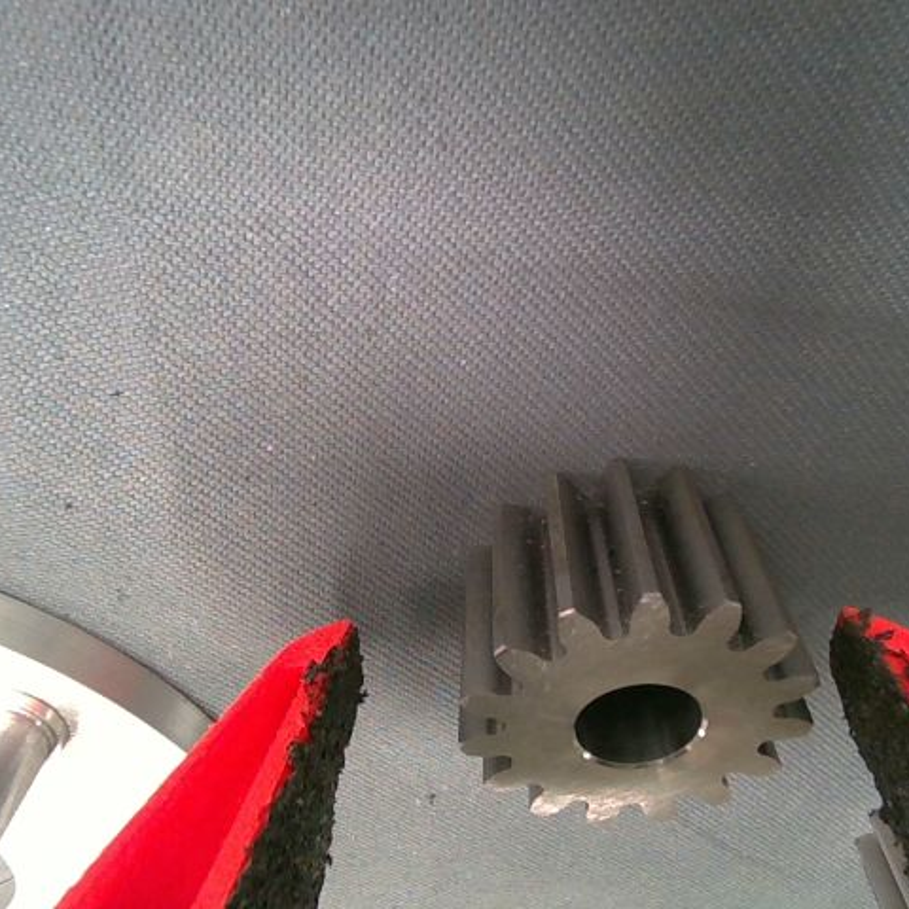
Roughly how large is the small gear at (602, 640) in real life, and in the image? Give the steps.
Actual span ≈ 3.9 cm
Edges: (466, 633), (805, 652)
Span in the image = sqrt((805 - 466)^2 + (652 - 633)^2) = 340 px
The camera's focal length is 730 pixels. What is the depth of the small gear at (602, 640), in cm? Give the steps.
Depth = focal length * actual span / span in the image = 730 * 3.9 / 340 = 8.4 cm
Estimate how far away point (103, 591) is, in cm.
10.0
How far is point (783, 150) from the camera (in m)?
0.077
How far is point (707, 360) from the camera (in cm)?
8.9
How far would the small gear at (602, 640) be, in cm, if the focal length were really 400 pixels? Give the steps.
Depth = focal length * actual span / span in the image = 400 * 3.9 / 340 = 4.6 cm
